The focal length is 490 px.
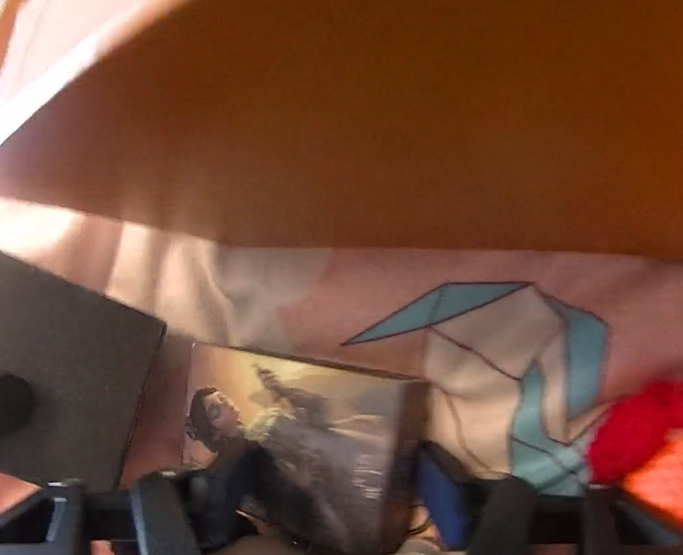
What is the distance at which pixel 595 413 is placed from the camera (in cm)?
10.8

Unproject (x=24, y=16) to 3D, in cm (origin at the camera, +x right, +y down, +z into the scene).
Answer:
(-9.1, -8.0, 10.8)

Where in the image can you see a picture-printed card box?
[304, 417]

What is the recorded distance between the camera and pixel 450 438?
0.419ft

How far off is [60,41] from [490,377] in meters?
0.155

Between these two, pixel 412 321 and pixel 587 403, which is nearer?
pixel 587 403

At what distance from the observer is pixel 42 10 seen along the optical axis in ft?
0.368

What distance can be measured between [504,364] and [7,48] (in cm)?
16.4

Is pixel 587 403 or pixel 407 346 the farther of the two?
pixel 407 346

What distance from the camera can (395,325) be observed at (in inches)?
5.56

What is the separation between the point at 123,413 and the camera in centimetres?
15.1

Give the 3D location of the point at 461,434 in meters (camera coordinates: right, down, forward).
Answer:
(0.033, 0.042, 0.126)

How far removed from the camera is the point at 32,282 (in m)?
0.145

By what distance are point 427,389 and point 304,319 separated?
0.150ft

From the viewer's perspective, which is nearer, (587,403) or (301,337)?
(587,403)

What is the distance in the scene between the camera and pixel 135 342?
0.517ft

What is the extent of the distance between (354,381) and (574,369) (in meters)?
0.056

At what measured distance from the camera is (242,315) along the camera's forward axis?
0.165 metres
